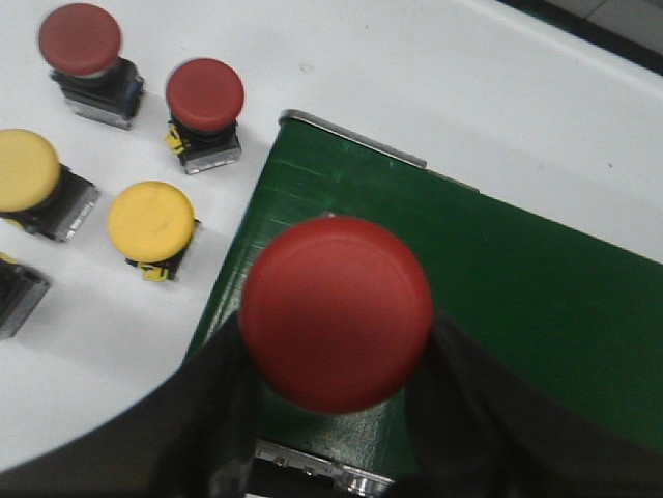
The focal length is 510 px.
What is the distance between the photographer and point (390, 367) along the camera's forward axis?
0.334 feet

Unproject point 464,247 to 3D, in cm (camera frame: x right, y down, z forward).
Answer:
(6.9, 1.1, 26.5)

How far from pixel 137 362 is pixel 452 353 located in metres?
0.236

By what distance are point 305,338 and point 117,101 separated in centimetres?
23.4

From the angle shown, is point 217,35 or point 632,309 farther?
point 217,35

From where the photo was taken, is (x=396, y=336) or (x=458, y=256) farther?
(x=458, y=256)

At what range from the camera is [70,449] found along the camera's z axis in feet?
0.215

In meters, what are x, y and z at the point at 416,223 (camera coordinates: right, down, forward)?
(0.044, -0.001, 0.263)

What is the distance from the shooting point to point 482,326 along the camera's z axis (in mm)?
259

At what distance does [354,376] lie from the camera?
0.101m

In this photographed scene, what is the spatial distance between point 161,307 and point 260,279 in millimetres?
211

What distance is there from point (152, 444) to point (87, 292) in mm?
252

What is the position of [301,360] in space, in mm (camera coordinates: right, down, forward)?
(-6, 27, 101)

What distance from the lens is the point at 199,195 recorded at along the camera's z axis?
1.021ft

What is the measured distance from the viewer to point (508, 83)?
1.235 feet

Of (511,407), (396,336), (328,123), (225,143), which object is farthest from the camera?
(225,143)

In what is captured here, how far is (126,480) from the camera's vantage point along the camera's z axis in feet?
0.192

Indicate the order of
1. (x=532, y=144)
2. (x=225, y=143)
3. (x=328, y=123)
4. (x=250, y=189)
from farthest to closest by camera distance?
(x=532, y=144)
(x=250, y=189)
(x=225, y=143)
(x=328, y=123)

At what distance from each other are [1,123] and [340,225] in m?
0.281

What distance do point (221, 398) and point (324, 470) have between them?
16.6cm

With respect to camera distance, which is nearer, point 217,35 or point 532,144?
point 217,35

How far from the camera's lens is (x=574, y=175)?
369 millimetres

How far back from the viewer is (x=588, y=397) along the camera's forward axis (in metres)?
0.262
